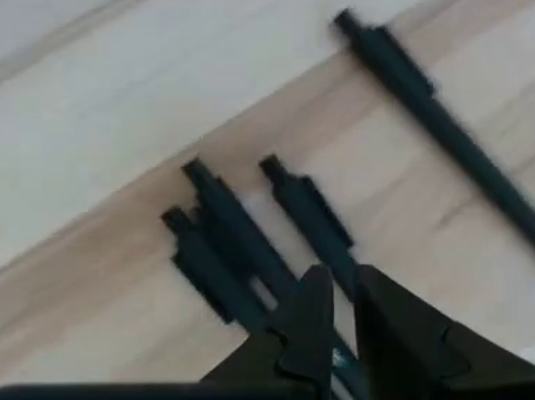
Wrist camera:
Follow the gripper's pointing line: does it get within 20 millimetres of the black pen at column 378, row 48?
=> No.
